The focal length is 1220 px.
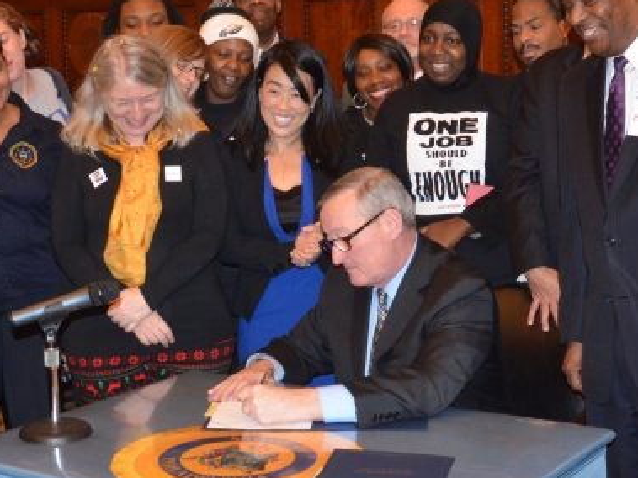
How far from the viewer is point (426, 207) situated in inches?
154

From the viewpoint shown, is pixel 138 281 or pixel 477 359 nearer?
pixel 477 359

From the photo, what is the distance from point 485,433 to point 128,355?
1.36 metres

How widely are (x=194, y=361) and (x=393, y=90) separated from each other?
4.41 ft

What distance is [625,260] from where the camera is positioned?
2983 millimetres

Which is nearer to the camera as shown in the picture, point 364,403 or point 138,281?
point 364,403

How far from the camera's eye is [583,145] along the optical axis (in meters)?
3.13

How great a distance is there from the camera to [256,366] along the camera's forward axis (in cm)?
305

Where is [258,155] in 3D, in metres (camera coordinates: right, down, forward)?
(-0.20, -0.28, 4.06)

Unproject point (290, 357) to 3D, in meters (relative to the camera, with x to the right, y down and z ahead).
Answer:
(-0.07, 0.30, 3.11)

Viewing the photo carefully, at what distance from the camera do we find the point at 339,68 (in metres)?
6.86

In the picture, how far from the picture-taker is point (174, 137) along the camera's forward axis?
12.4ft

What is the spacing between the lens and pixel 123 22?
500 cm

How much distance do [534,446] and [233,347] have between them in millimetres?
1439

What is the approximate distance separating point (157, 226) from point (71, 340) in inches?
16.9

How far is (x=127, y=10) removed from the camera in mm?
4995

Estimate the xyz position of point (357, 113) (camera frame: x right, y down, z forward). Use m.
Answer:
(0.14, -0.46, 4.48)

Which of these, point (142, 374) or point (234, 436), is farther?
point (142, 374)

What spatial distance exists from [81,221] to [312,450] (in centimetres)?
146

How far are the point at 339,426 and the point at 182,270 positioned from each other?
1.10 m

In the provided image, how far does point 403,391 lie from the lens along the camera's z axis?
8.95 feet
